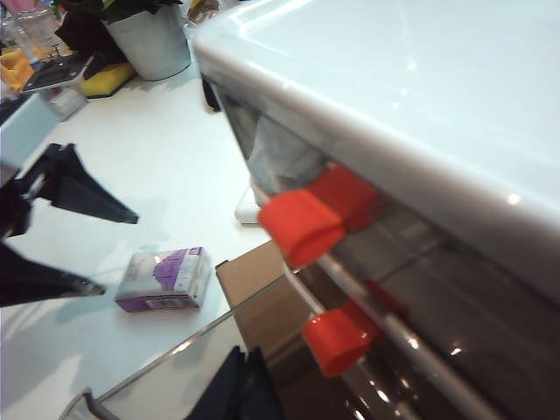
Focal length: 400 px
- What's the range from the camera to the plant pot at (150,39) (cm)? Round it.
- roughly 78 centimetres
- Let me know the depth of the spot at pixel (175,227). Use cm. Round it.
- roughly 46 centimetres
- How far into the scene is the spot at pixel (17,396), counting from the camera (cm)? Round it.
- roughly 34 centimetres
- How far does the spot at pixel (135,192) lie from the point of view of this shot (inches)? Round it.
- roughly 21 inches
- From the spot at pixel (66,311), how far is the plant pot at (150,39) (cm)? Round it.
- roughly 58 centimetres
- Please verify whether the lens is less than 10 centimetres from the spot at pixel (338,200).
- yes
